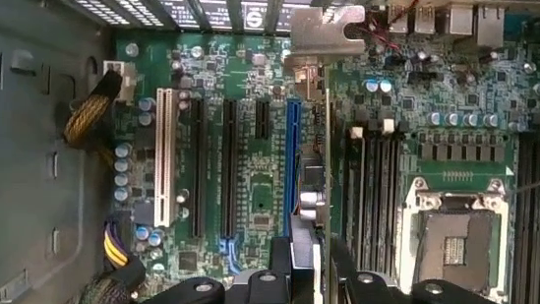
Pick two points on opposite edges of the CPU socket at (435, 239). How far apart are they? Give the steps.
True size ~ 8.0 cm
Edges: (396, 238), (507, 241)
Size in pixels = sqrt((507 - 396)**2 + (241 - 238)**2) = 111 px
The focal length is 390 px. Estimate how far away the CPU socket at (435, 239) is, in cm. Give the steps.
Depth = focal length * true size / size in pixels = 390 * 8.0 / 111 = 28.1 cm
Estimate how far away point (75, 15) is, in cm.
20.5
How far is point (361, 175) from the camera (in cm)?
25.7
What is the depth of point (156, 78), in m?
0.250
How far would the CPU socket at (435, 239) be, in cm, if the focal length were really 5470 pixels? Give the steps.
Depth = focal length * true size / size in pixels = 5470 * 8.0 / 111 = 394.2 cm
